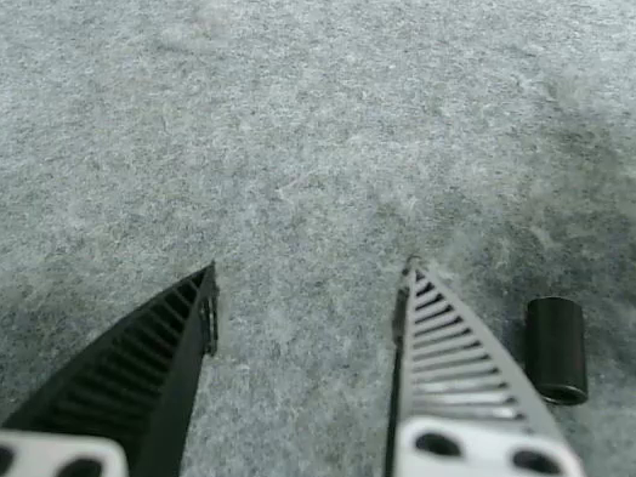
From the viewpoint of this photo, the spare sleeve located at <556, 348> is 18 cm away.
